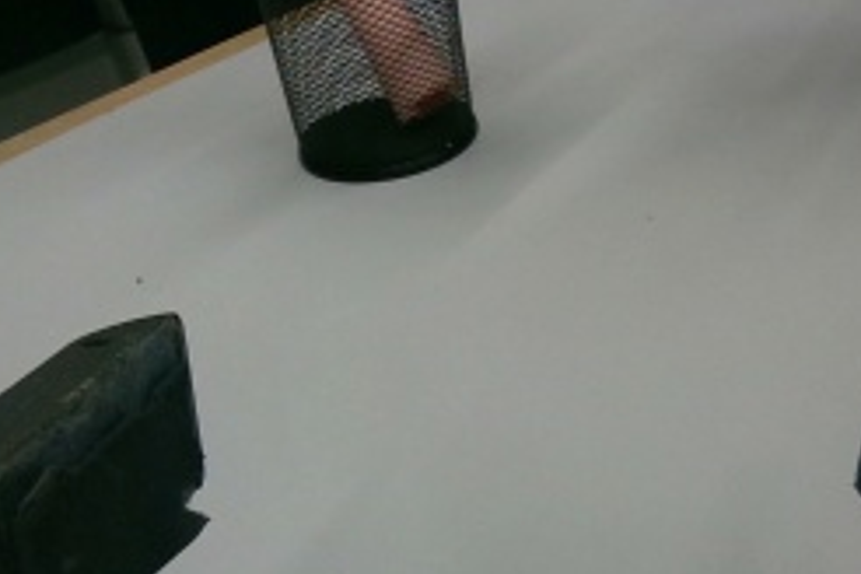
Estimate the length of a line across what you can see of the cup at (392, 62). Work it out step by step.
True size ≈ 7.6 cm
Endpoints: (282, 78), (462, 53)
Apparent size = √((462 - 282)² + (78 - 53)²) = 182 px
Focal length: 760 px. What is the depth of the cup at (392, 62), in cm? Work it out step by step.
Distance = focal length · true size / apparent size = 760 · 7.6 / 182 = 31.7 cm
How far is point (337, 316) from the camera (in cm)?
25.3
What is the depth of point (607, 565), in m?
0.17
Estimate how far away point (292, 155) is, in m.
0.36
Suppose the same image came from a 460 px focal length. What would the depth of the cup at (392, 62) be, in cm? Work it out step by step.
Distance = focal length · true size / apparent size = 460 · 7.6 / 182 = 19.2 cm
